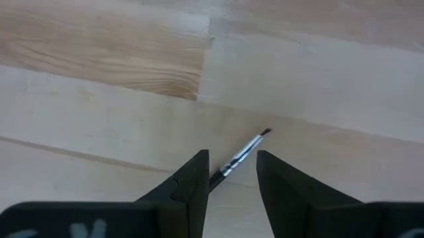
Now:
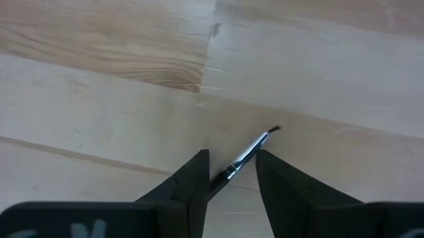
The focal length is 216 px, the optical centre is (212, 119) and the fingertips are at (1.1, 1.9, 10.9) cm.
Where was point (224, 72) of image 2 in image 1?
[218, 81]
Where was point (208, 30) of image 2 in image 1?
[203, 44]
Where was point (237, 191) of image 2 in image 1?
[233, 187]
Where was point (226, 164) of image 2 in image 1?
[222, 163]
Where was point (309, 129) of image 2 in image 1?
[297, 131]
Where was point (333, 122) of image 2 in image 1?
[322, 125]
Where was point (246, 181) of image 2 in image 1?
[241, 178]
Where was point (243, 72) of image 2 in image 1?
[235, 81]
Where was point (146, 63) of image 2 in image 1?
[149, 75]
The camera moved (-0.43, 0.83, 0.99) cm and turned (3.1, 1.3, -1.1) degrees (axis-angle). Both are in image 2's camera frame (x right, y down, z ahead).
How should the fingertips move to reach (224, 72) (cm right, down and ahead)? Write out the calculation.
In image 1: (218, 81)
Lens distortion: small
Corrected for the turn = (218, 81) rotated by (-3.1, -1.3, 1.1) degrees = (214, 93)
Parallax in y = 93 - 72 = 21 px
Pixels from centre = 93 - 119 = -26 px
Depth = (focal length * move down - pixels from centre * move ahead) / parallax = (216 * 0.83 - (-26) * 0.99) / 21 = (179.28 - (-25.74)) / 21 = 205.02 / 21 = 9.8 cm
Right of the camera = (x - centre x) * depth / focal length = (224 - 212) * 9.8 / 216 = 0.5 cm
Down from the camera = (y - centre y) * depth / focal length = (72 - 119) * 9.8 / 216 = -2.1 cm
Offset = (right, down, depth) - fingertips = (0.5, -2.1, 9.8) - (1.1, 1.9, 10.9) = (-0.6, -4.0, -1.1) cm
Would closing now pinch that exact spot? no
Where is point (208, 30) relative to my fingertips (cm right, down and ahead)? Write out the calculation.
In image 1: (203, 44)
Lens distortion: small
Corrected for the turn = (203, 44) rotated by (-3.1, -1.3, 1.1) degrees = (200, 57)
Parallax in y = 57 - 30 = 27 px
Pixels from centre = 57 - 119 = -62 px
Depth = (focal length * move down - pixels from centre * move ahead) / parallax = (216 * 0.83 - (-62) * 0.99) / 27 = (179.28 - (-61.38)) / 27 = 240.66 / 27 = 8.9 cm
Right of the camera = (x - centre x) * depth / focal length = (208 - 212) * 8.9 / 216 = -0.2 cm
Down from the camera = (y - centre y) * depth / focal length = (30 - 119) * 8.9 / 216 = -3.7 cm
Offset = (right, down, depth) - fingertips = (-0.2, -3.7, 8.9) - (1.1, 1.9, 10.9) = (-1.3, -5.6, -2.0) cm
Would closing now pinch that exact spot? no
